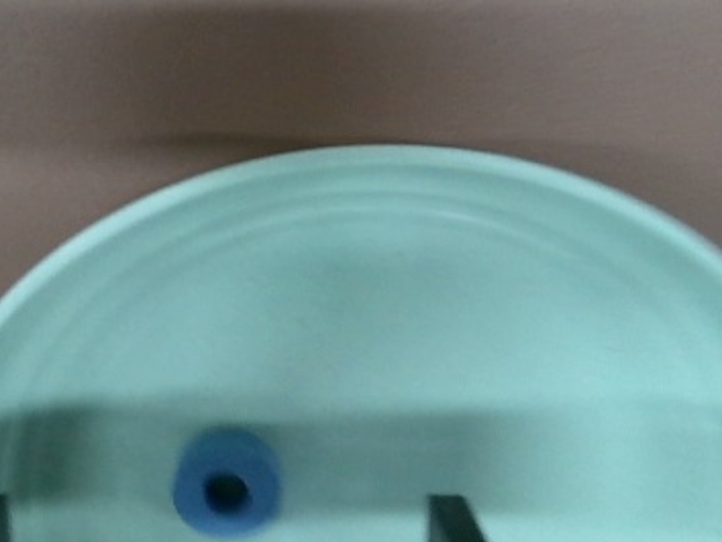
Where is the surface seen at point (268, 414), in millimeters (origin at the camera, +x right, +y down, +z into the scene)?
(-21, 31, 175)

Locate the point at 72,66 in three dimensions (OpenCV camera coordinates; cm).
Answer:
(-5.7, -4.0, 14.7)

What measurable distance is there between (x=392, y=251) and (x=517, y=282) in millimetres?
26

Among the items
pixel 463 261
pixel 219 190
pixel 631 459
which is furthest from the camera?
pixel 631 459

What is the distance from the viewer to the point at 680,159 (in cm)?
16.7

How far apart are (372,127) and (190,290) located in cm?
5.0

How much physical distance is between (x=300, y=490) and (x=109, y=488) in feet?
0.143

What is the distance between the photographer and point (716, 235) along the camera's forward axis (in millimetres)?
175

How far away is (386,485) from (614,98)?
0.097 m

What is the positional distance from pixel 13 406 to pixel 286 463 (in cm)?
6.1

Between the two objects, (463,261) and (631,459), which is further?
(631,459)

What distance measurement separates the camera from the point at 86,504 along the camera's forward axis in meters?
0.177

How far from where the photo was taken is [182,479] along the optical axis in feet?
0.572

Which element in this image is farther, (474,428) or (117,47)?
(474,428)

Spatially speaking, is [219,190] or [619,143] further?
[619,143]

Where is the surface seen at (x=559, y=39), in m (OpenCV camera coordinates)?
(0.038, -0.045, 0.156)

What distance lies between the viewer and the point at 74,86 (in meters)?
0.149

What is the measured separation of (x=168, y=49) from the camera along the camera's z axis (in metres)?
0.148

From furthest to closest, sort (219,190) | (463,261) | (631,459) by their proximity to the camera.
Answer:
1. (631,459)
2. (463,261)
3. (219,190)

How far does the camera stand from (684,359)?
17.1cm

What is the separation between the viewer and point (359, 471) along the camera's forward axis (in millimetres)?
183

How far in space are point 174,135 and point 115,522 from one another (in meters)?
0.091

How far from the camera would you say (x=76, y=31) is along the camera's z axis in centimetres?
14.5
